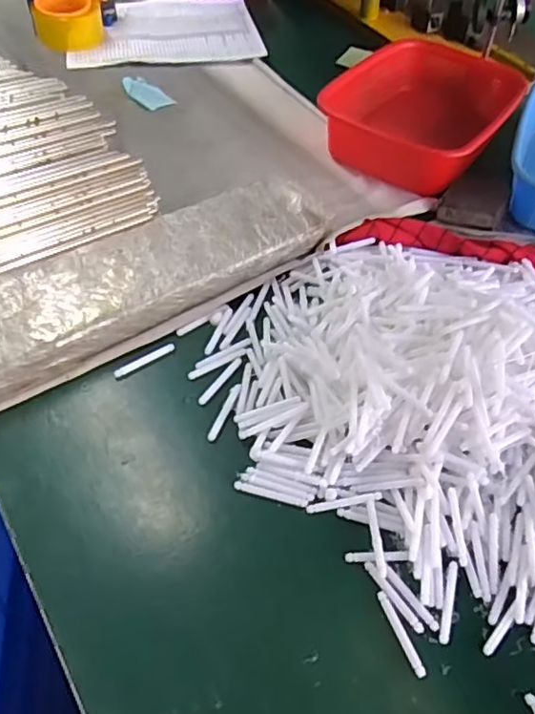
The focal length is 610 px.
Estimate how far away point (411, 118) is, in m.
0.777
